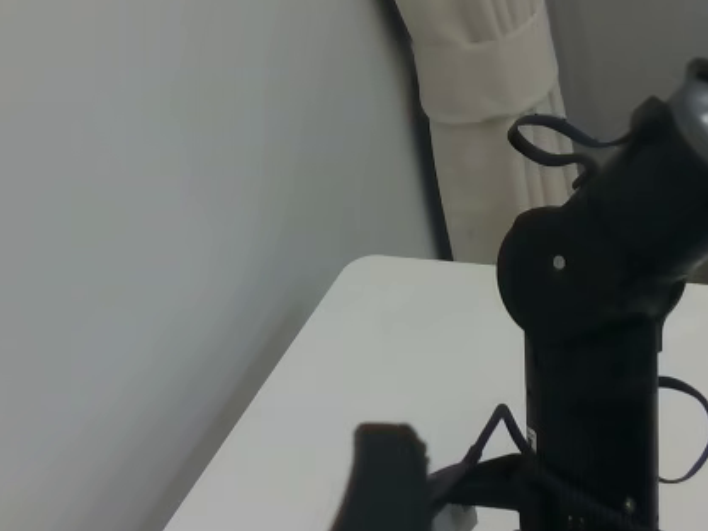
[request] How far from the camera would you say the pale curtain near column 484, row 55 is? Use inches.
[reply] Approx. 39.4 inches.
[request] Please tell me the depth of the grey wall near column 36, row 226 as seen from the camera. Use inches.
[reply] Approx. 26.7 inches.
[request] Tell which is farther away: pixel column 596, row 294 or pixel column 342, row 367.
[reply] Pixel column 342, row 367.
[request] Which is nearest the camera out of pixel column 428, row 156 and pixel column 333, row 462?
[reply] Pixel column 333, row 462.
[request] What's the spatial distance between the pale curtain near column 484, row 55 and the grey wall near column 36, row 226? Use inches.
[reply] Approx. 19.6 inches.
